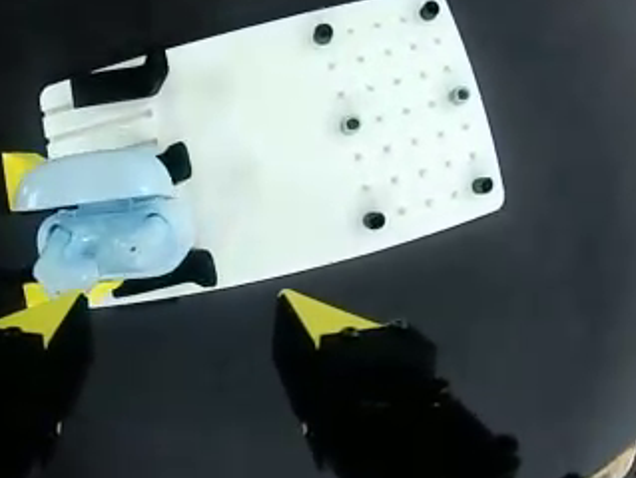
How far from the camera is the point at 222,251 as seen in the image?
25.8cm

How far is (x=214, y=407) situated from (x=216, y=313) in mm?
71

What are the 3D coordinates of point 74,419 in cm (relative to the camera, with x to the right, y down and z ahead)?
(-16.9, 14.9, 26.3)

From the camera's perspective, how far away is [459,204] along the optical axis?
0.898ft

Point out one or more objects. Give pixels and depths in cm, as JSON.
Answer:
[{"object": "case", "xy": [112, 222], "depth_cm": 11.4}]

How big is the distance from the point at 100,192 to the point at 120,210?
1.5cm

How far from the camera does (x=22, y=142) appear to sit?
0.237 m

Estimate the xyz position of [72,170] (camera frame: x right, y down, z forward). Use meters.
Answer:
(-0.065, -0.017, 0.099)

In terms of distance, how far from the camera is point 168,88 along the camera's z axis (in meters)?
0.242

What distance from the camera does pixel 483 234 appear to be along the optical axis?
283 millimetres

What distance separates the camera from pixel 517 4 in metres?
0.272

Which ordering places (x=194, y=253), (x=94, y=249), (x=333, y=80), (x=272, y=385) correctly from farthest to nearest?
(x=272, y=385), (x=333, y=80), (x=194, y=253), (x=94, y=249)

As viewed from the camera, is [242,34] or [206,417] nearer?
[242,34]

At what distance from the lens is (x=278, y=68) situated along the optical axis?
0.249 metres

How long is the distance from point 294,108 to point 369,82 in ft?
0.174

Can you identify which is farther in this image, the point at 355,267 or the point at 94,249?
the point at 355,267

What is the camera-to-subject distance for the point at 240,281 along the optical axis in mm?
262

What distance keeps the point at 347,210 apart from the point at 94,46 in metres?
0.204
